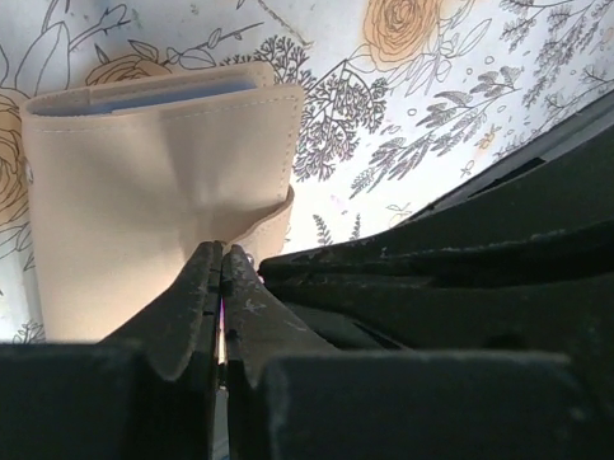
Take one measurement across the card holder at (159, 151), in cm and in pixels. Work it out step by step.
Physical span ≈ 7.0 cm
Edge pixels: (32, 222), (288, 184)
Span in the image = sqrt((288 - 32)^2 + (222 - 184)^2) = 259 px
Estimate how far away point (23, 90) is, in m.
0.129
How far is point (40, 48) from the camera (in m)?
0.126
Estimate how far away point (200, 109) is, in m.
0.127
